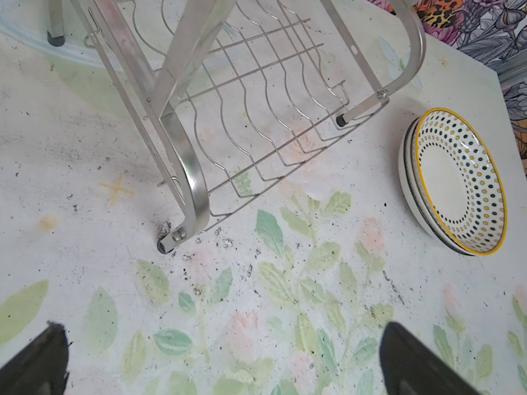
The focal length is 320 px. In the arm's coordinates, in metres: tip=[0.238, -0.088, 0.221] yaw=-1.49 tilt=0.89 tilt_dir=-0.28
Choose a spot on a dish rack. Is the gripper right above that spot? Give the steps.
Dish rack: at (191, 21)
Spot straight below the gripper: (131, 305)
Gap right in the image: about -0.017 m (measured in the arm's xy plane; from this camera angle, the point appears right of the landing spot)
Gap up in the image: about 0.105 m
Image right, in the arm's axes = (cos(yaw), sin(yaw)) = (cos(-1.49), sin(-1.49)) = (0.081, -0.997)
Image up, in the arm's axes = (-sin(yaw), cos(yaw)) = (0.997, 0.081)
Move = gap right * image right + gap up * image up = -0.017 * (0.081, -0.997) + 0.105 * (0.997, 0.081) = (0.103, 0.025) m
Target = tip + move = (0.238, -0.088) + (0.103, 0.025) = (0.341, -0.063) m
Distance to move = sqrt(0.103^2 + 0.025^2) = 0.106 m
Lined up (within 0.02 m)? 0.106 >= 0.02, so no
